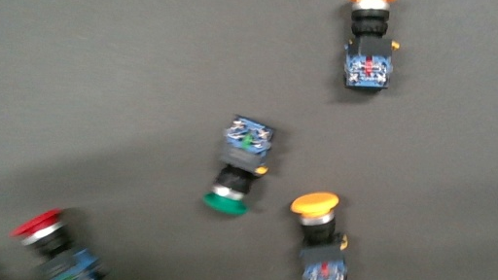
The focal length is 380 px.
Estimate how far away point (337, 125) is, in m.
0.33
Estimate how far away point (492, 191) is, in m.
0.33
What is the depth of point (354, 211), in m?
0.33
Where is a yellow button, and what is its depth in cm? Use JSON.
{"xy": [313, 205], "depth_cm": 30.4}
